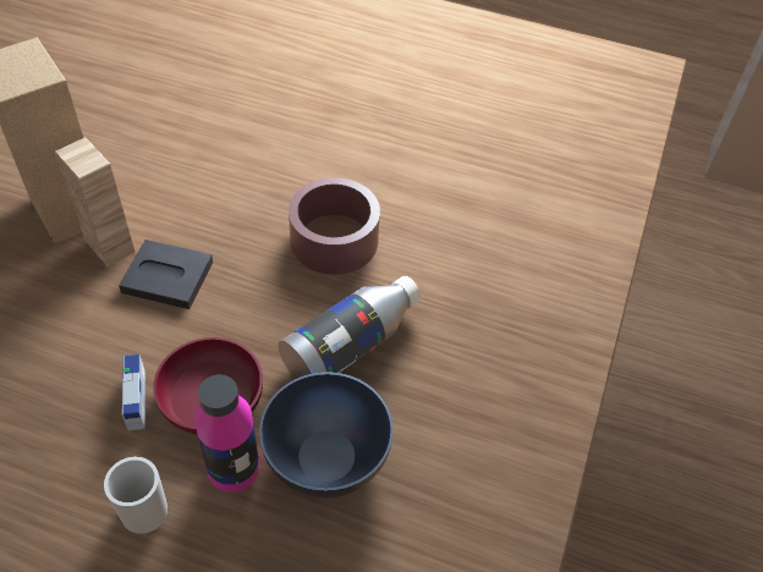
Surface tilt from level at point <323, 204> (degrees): 90
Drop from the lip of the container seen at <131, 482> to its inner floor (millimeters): 57
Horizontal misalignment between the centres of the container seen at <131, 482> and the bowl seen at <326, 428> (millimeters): 163
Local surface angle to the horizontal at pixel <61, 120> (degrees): 90
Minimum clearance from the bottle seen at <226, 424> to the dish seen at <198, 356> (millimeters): 6
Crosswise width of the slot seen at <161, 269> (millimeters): 18
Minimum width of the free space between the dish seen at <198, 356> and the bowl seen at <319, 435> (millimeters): 25
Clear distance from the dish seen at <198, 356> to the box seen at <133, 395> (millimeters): 12
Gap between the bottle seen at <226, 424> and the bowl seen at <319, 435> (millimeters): 4
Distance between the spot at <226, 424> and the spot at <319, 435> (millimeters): 132
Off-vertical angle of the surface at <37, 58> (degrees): 90
